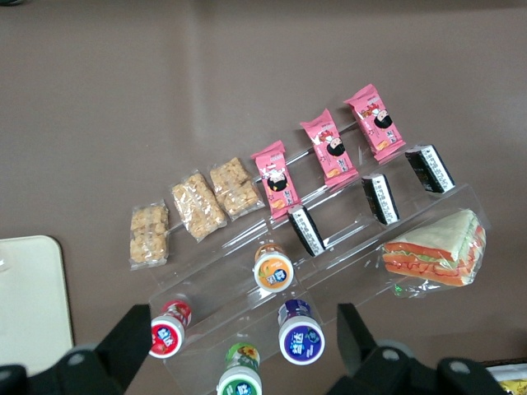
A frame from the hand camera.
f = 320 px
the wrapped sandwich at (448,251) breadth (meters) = 0.124
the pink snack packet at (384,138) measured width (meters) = 0.053
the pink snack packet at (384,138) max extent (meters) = 0.124
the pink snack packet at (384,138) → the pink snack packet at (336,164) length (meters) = 0.094
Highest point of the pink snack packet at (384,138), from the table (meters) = 0.064
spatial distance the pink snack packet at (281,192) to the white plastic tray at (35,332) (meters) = 0.543
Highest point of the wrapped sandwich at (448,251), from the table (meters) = 0.254
